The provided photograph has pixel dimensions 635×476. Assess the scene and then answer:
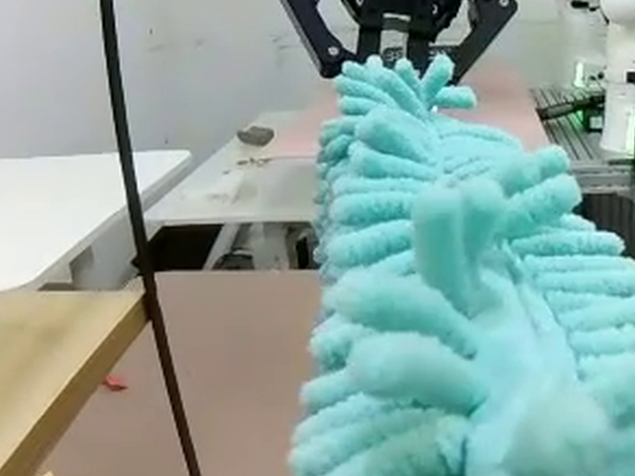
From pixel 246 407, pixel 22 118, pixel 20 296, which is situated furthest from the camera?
pixel 22 118

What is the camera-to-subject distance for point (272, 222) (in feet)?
5.800

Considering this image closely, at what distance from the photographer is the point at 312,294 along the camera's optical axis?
720 millimetres

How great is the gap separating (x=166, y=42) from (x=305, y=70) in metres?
0.606

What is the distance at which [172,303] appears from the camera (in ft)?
2.411

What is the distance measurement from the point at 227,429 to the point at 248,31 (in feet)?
9.249

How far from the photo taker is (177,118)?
3.319 meters

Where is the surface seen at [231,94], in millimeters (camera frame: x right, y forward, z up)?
(-372, 3263, 599)

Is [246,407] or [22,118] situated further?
[22,118]

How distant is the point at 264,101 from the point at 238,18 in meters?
0.363

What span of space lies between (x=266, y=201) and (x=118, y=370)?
1.213m

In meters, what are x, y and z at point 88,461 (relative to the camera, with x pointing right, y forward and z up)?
(-0.158, 0.502, -0.149)

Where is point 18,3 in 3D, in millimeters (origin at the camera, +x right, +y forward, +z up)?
(-881, 2096, 659)

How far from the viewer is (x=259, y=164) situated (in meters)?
2.097

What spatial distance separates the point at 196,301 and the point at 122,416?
198mm

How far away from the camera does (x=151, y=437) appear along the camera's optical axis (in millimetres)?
523

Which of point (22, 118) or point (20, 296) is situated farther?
point (22, 118)

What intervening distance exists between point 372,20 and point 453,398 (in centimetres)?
31.3

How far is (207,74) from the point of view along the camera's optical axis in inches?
127.62

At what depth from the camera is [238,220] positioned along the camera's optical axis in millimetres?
1745

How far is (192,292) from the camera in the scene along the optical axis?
0.759 meters

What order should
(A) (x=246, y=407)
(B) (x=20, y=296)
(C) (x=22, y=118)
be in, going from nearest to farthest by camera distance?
(B) (x=20, y=296) < (A) (x=246, y=407) < (C) (x=22, y=118)
